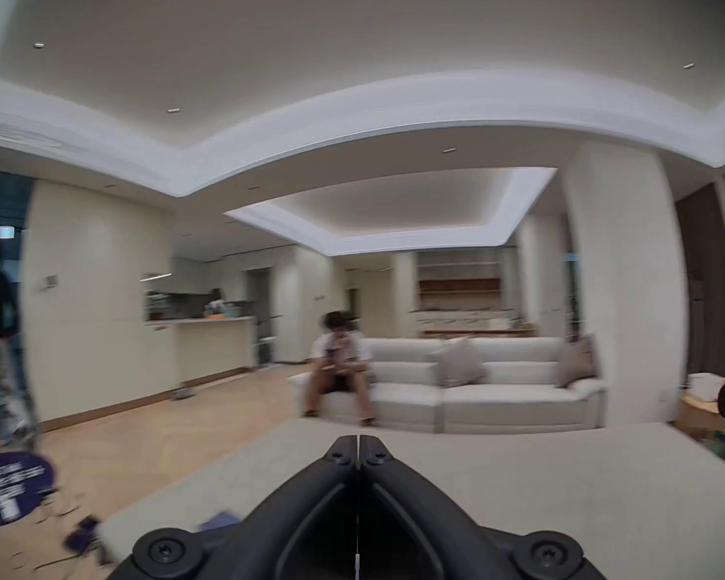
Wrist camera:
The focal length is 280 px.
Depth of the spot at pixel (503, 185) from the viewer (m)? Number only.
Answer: 3.34
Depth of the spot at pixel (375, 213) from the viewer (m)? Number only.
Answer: 4.62
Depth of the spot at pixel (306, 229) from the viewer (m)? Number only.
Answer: 5.19
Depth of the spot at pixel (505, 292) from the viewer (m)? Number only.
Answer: 5.32
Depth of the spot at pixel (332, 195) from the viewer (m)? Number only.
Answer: 3.82
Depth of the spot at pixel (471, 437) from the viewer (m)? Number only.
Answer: 1.07
